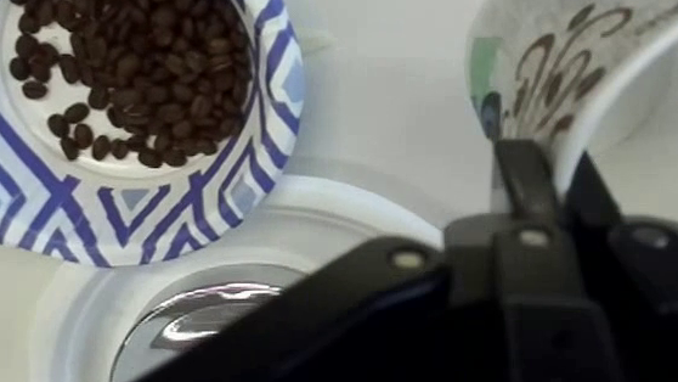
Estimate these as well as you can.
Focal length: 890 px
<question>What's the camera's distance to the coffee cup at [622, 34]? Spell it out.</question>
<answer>fifteen centimetres</answer>
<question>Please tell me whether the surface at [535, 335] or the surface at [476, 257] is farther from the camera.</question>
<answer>the surface at [476, 257]</answer>
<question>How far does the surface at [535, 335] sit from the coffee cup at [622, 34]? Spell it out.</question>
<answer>eight centimetres</answer>
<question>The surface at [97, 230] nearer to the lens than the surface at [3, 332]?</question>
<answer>yes</answer>
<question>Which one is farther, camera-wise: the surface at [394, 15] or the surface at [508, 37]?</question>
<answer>the surface at [394, 15]</answer>
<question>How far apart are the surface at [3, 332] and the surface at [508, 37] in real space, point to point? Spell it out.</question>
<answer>thirty centimetres</answer>
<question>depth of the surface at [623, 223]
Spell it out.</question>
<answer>thirteen centimetres</answer>
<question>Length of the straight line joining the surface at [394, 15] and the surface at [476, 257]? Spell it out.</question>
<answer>twenty-three centimetres</answer>
